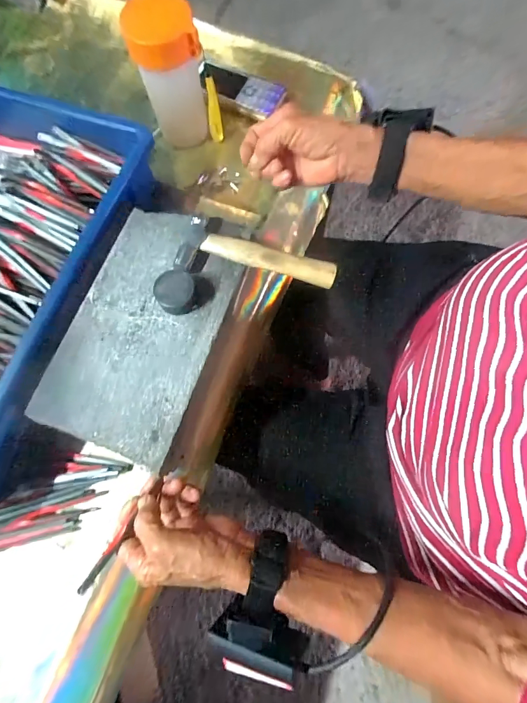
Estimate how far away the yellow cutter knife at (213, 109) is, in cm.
42.9
